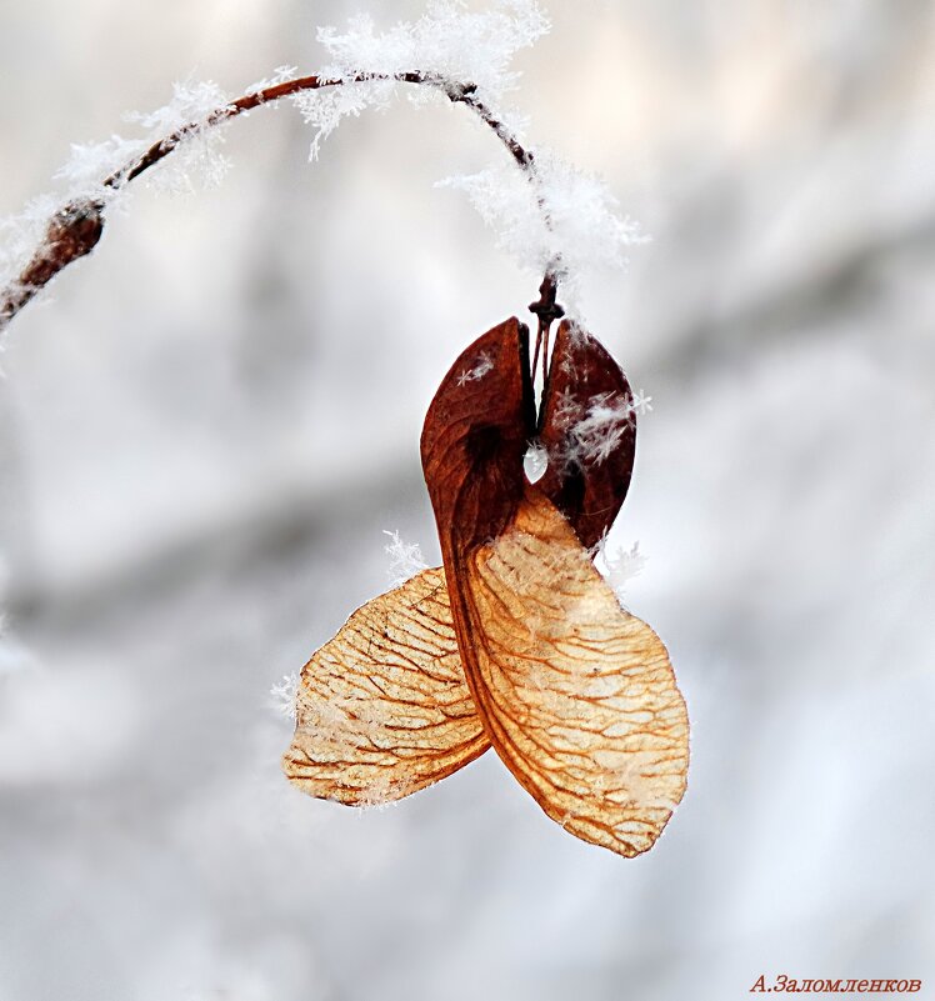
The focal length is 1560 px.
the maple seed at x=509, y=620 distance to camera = 0.078 meters
